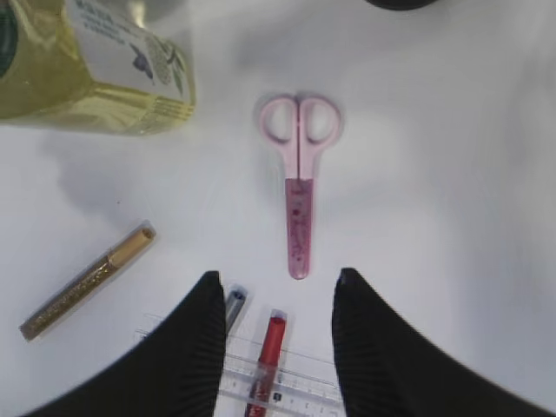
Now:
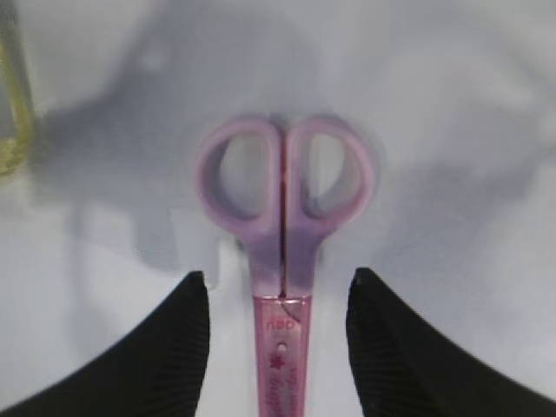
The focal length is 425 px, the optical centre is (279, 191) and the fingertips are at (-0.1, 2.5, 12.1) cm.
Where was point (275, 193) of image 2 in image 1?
[295, 130]
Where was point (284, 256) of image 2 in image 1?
[299, 159]
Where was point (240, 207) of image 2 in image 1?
[279, 136]
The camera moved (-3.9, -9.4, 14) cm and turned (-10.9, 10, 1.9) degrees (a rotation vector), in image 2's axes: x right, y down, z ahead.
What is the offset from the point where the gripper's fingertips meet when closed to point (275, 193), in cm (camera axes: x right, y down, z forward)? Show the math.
In image 1: (295, 130)
Lens distortion: small
With the camera's turn undone = (295, 130) rotated by (10.9, -10, -1.9) degrees = (216, 44)
Shift in y = 44 − 193 = -149 px
Pixels from centre = 44 − 191 = -147 px
Depth = (focal length × move down − pixels from centre × move ahead) ÷ shift = (425 × (-9.4) − (-147) × 14) ÷ (-149) = (-3995 − (-2058)) ÷ (-149) = -1937 ÷ (-149) = 13.0 cm
Right of the camera = (x − centre x) × depth ÷ focal length = (275 − 279) × 13.0 ÷ 425 = -0.1 cm
Down from the camera = (y − centre y) × depth ÷ focal length = (193 − 191) × 13.0 ÷ 425 = 0.1 cm
Offset = (right, down, depth) − fingertips = (-0.1, 0.1, 13.0) − (-0.1, 2.5, 12.1) = (0.0, -2.4, 0.9) cm
Between the fingers? no
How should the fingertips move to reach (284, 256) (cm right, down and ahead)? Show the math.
In image 1: (299, 159)
Lens distortion: small
With the camera's turn undone = (299, 159) rotated by (10.9, -10, -1.9) degrees = (221, 75)
Shift in y = 75 − 256 = -181 px
Pixels from centre = 75 − 191 = -116 px
Depth = (focal length × move down − pixels from centre × move ahead) ÷ shift = (425 × (-9.4) − (-116) × 14) ÷ (-181) = (-3995 − (-1624)) ÷ (-181) = -2371 ÷ (-181) = 13.1 cm
Right of the camera = (x − centre x) × depth ÷ focal length = (284 − 279) × 13.1 ÷ 425 = 0.2 cm
Down from the camera = (y − centre y) × depth ÷ focal length = (256 − 191) × 13.1 ÷ 425 = 2.0 cm
Offset = (right, down, depth) − fingertips = (0.2, 2.0, 13.1) − (-0.1, 2.5, 12.1) = (0.3, -0.5, 1.0) cm
Between the fingers? maybe
